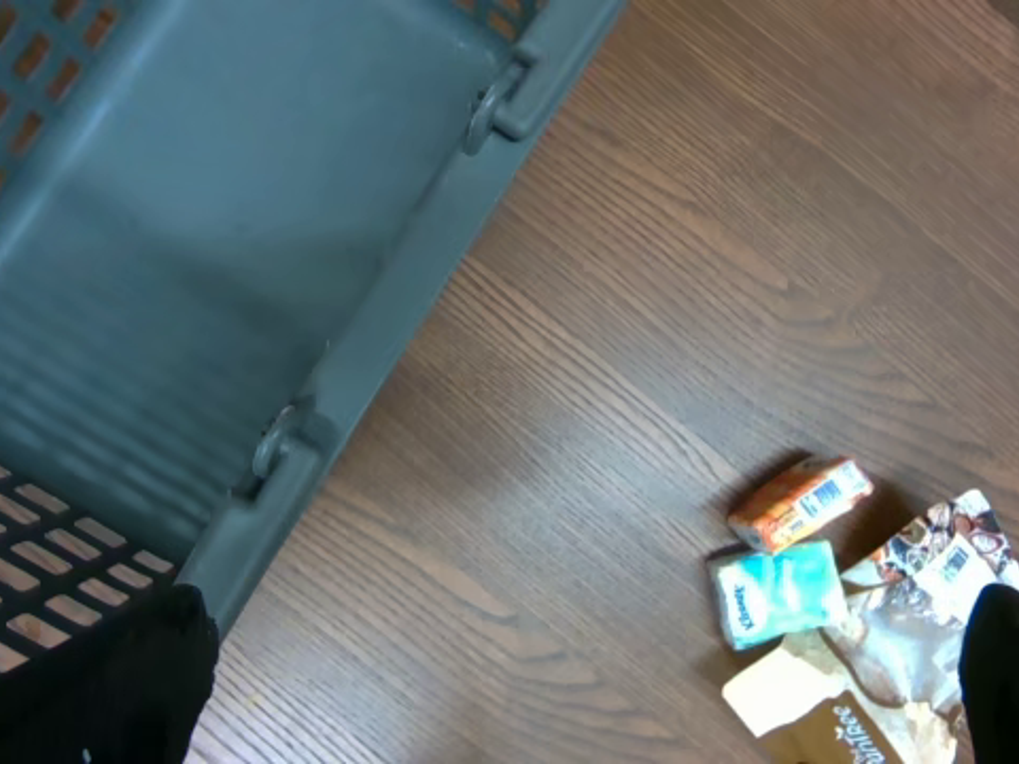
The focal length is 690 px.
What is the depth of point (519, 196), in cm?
45.0
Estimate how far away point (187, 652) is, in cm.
9.0
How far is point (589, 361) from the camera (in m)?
0.45
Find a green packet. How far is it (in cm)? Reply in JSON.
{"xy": [778, 591], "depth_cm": 42.5}
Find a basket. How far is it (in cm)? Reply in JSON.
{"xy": [194, 179], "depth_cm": 40.7}
